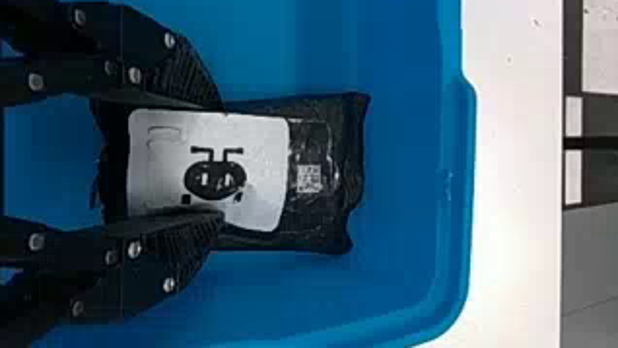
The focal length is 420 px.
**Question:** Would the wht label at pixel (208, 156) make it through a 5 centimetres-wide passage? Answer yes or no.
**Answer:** Yes

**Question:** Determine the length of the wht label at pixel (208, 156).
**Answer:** 7 centimetres

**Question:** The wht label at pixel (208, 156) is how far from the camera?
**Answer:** 18 centimetres

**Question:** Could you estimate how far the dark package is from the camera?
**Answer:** 19 centimetres

